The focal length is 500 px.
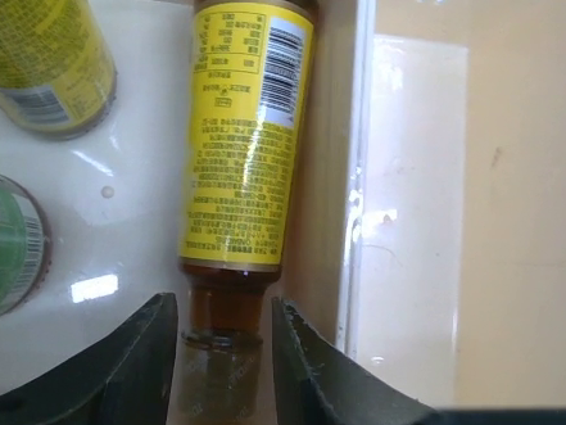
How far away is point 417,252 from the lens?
8.31 inches

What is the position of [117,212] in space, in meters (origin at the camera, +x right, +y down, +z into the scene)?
(-0.063, 0.000, 0.187)

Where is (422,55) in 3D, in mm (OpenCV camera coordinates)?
(59, -66, 216)

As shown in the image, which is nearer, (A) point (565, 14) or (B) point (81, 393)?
(B) point (81, 393)

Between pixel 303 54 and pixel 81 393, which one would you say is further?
pixel 303 54

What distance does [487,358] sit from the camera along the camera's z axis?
19.6cm

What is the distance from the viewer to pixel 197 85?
161 mm

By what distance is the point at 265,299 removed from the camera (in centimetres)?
18.3

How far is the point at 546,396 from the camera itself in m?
0.165

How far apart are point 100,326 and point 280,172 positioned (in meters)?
0.090

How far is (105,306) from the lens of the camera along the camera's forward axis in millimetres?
184

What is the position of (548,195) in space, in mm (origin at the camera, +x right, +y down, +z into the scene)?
(88, -5, 171)

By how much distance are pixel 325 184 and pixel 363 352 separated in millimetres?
84

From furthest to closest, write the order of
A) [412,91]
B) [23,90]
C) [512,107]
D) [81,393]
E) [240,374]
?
[412,91] → [512,107] → [240,374] → [23,90] → [81,393]

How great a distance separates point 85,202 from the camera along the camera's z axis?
18.5cm

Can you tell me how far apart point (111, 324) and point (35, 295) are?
3.0cm

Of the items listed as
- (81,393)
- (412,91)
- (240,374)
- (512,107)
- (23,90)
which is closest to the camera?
(81,393)

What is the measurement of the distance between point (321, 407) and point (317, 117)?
0.380 feet

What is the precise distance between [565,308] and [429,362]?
6.5cm

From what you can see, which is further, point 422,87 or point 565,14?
point 422,87

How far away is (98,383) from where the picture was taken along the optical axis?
3.15 inches

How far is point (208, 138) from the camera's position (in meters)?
0.157

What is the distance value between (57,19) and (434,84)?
15.6 cm
